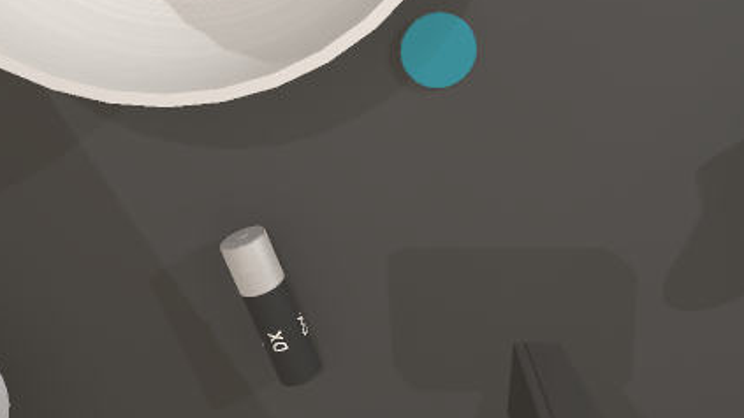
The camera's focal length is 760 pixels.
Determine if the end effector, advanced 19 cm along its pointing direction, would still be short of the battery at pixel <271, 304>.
no
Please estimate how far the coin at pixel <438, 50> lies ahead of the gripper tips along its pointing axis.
10.8 cm
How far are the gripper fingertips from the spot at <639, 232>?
15.5 cm
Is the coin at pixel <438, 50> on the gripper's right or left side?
right
